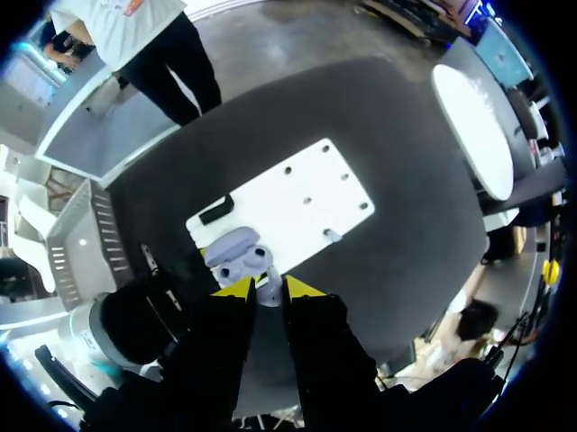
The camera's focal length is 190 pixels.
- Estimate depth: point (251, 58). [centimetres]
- I'd estimate 118.3 cm.
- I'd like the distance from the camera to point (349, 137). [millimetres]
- About 328 mm.
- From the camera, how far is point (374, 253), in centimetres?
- 30.0 cm or so.
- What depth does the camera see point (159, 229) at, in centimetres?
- Close to 30.8 cm.
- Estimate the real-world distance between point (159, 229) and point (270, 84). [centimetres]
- Looks like 37.3 cm.
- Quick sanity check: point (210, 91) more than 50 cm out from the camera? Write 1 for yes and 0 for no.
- 1
